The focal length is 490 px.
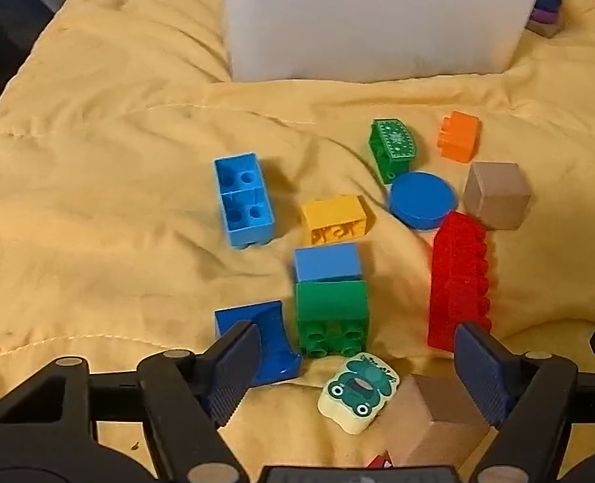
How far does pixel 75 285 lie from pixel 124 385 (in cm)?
15.8

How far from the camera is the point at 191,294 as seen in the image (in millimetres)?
226

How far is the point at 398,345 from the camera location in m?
0.215

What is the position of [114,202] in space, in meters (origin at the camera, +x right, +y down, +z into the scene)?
(-0.103, -0.021, 0.262)

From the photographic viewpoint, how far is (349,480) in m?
0.061

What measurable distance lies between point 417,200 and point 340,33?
0.426 ft

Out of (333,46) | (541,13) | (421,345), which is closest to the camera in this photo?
(421,345)

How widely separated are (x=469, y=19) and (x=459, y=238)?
18.9cm

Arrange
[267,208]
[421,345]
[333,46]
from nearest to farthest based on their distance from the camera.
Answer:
1. [421,345]
2. [267,208]
3. [333,46]

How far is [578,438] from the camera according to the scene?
17.2 cm

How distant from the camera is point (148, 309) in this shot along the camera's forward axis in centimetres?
22.0

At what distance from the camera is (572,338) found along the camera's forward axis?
21.0 cm

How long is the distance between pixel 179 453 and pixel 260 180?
0.195 meters

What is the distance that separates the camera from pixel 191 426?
0.248 feet

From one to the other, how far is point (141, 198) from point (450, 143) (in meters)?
0.187

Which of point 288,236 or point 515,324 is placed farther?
point 288,236

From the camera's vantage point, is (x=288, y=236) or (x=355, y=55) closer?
(x=288, y=236)

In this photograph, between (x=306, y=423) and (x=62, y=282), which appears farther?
(x=62, y=282)

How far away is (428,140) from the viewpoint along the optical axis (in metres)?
0.305

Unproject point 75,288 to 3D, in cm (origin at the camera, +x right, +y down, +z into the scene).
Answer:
(-11.1, 2.4, 22.8)

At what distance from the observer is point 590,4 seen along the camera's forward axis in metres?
0.439

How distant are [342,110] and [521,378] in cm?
24.8

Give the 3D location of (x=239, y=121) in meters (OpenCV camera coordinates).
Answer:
(-0.037, -0.075, 0.303)
